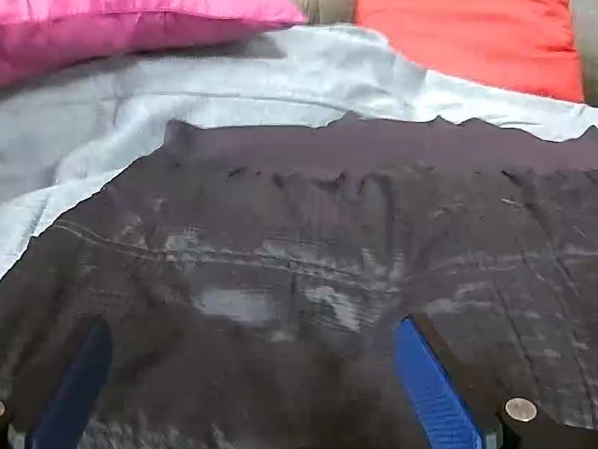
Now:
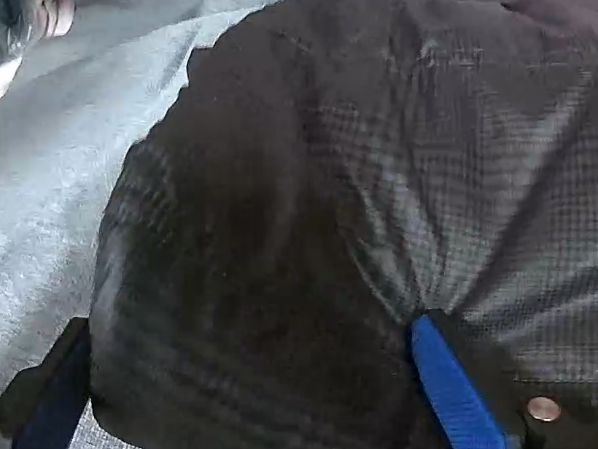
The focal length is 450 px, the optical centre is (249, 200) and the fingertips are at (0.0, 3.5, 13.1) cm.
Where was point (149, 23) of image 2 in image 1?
[19, 178]
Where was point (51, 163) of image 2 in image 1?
out of view
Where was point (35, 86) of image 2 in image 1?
out of view
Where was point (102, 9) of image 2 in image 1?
out of view
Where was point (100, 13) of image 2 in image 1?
out of view
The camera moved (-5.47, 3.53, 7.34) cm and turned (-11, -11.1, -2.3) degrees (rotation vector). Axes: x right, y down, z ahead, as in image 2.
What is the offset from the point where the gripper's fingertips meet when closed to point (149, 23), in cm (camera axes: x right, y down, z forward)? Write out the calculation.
In image 1: (19, 178)
Lens distortion: too large to triangulate
Estimated depth: about 28.9 cm
Right of the camera: about -6.9 cm
Down from the camera: about -12.2 cm
Offset = (right, down, depth) - fingertips = (-6.9, -12.2, 28.9) - (0.0, 3.5, 13.1) = (-6.9, -15.7, 15.8) cm
If I closed now, would that point be between the fingertips? no
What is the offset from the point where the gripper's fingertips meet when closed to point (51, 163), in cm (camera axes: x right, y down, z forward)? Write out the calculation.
In image 1: out of view, so can't triangulate
Estimated depth: about 23.2 cm
Right of the camera: about -11.0 cm
Down from the camera: about -2.0 cm
Offset = (right, down, depth) - fingertips = (-11.0, -2.0, 23.2) - (0.0, 3.5, 13.1) = (-11.0, -5.5, 10.1) cm
If I closed now, would that point be between the fingertips? no
